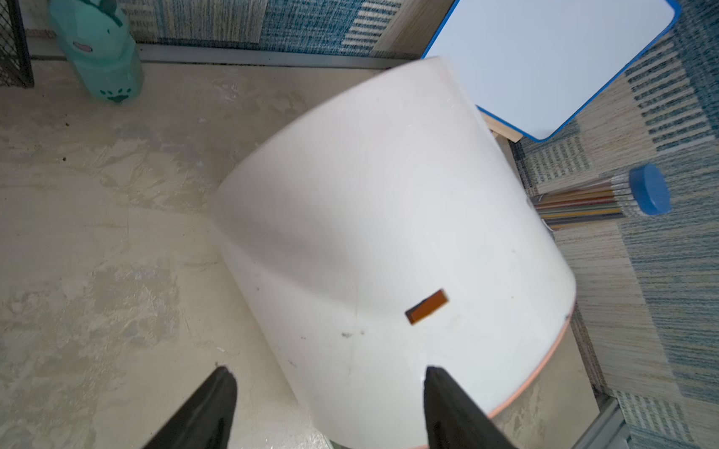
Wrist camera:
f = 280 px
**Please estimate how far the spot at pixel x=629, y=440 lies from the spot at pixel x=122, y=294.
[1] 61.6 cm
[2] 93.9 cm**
2

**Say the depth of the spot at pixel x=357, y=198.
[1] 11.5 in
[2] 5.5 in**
2

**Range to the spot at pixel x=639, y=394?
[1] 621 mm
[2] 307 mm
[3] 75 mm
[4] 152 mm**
1

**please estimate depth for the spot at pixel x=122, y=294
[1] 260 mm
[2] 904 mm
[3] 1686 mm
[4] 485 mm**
1

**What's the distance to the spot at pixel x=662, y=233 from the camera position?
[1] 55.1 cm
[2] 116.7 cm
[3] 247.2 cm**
1

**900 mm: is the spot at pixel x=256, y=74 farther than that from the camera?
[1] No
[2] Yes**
1

